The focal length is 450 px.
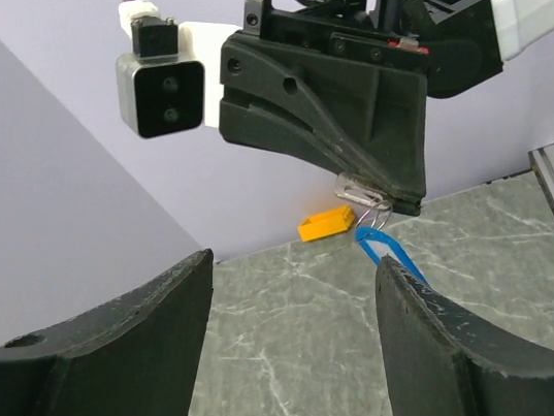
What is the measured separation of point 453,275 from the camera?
680mm

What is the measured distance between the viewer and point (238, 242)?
1.015 m

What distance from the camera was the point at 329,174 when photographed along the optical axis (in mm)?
857

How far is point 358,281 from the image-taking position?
0.771 m

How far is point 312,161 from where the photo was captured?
21.0 cm

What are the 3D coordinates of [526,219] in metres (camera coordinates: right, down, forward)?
(0.398, 0.018, 0.677)

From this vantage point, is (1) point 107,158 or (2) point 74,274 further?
(1) point 107,158

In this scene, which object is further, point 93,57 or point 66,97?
point 66,97

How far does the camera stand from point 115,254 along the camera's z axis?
0.821 m

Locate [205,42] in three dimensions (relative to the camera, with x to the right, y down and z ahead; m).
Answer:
(-0.038, -0.090, 0.247)

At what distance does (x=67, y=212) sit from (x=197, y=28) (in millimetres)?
602

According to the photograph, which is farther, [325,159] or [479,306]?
[479,306]

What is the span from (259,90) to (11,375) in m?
0.184

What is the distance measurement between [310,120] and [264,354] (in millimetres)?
639

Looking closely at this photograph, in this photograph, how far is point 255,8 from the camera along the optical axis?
22.2cm

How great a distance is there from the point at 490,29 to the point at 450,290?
462 mm

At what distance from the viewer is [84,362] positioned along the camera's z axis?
0.225 feet

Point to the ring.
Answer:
(368, 205)
